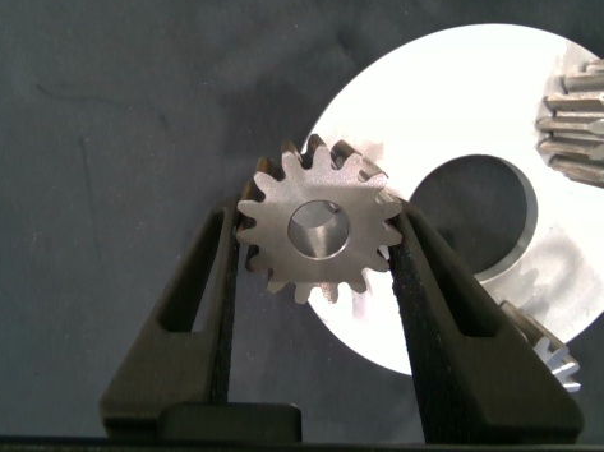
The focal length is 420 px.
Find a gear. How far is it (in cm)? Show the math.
Location: (309, 252)
Opposite edges: (247, 186), (379, 253)
Apparent size = sqrt((379 - 247)^2 + (253 - 186)^2) = 148 px
True size ≈ 3.9 cm
Depth = focal length * true size / apparent size = 420 * 3.9 / 148 = 11.1 cm
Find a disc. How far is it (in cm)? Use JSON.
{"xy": [443, 105], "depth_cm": 14.4}
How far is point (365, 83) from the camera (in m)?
0.14
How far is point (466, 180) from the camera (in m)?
0.16
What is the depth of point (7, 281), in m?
0.17
